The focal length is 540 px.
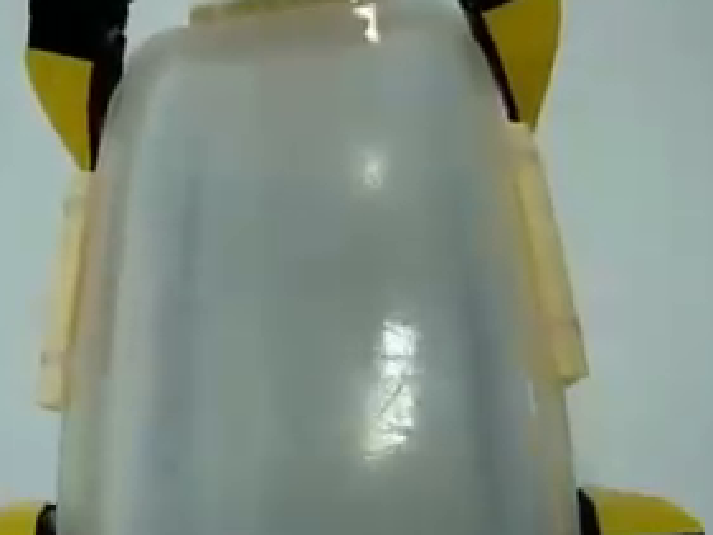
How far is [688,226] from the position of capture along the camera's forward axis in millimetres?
192

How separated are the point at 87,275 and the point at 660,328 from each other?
0.19 metres

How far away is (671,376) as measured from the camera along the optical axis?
17.0 centimetres

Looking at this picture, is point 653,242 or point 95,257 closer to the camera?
point 95,257

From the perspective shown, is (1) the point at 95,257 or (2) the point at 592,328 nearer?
(1) the point at 95,257

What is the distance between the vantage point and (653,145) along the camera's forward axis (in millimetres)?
208

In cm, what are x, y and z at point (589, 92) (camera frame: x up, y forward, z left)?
(7.8, 22.1, -10.8)

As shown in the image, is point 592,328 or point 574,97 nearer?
point 592,328

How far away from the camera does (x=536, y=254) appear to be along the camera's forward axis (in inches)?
4.35

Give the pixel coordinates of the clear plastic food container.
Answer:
(313, 330)

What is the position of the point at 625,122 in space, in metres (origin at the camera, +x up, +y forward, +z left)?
(0.063, 0.214, -0.121)

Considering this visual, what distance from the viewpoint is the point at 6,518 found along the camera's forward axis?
0.255 ft

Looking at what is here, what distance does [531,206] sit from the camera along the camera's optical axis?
116 mm

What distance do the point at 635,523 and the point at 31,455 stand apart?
19.7 cm

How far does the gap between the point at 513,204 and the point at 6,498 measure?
0.20 meters

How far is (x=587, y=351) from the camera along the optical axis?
0.576ft

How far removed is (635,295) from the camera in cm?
18.3

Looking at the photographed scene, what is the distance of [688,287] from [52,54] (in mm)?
228
